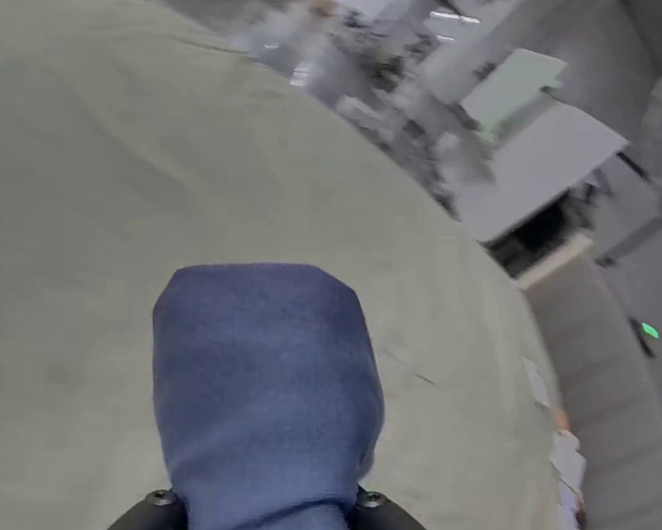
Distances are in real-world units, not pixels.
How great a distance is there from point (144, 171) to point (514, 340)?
986 mm

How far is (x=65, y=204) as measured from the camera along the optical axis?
0.837 feet

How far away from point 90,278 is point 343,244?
364mm

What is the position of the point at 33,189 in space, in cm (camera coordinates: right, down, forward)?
(-25.1, -7.8, 23.9)

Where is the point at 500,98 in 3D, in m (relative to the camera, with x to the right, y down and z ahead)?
(2.066, -2.016, 3.841)

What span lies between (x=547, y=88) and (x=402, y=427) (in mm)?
4808

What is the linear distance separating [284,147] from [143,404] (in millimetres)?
509

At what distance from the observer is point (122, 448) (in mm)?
180

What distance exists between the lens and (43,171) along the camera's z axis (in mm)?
256

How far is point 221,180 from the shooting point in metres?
0.428

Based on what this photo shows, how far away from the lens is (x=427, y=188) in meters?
3.650

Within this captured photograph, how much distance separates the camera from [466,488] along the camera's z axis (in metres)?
0.412

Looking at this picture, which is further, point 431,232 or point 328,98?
point 328,98

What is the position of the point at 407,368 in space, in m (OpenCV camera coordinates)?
(0.104, 0.134, 0.463)

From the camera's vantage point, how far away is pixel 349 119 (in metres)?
3.233

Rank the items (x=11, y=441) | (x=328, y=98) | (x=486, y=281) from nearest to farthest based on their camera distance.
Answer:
1. (x=11, y=441)
2. (x=486, y=281)
3. (x=328, y=98)

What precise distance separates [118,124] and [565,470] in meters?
1.208

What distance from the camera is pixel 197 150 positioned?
1.424ft

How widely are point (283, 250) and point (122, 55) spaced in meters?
0.440

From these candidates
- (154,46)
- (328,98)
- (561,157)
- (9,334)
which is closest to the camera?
(9,334)

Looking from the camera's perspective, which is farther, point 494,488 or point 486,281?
point 486,281

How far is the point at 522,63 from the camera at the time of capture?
384.0 centimetres

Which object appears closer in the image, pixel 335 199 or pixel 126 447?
pixel 126 447
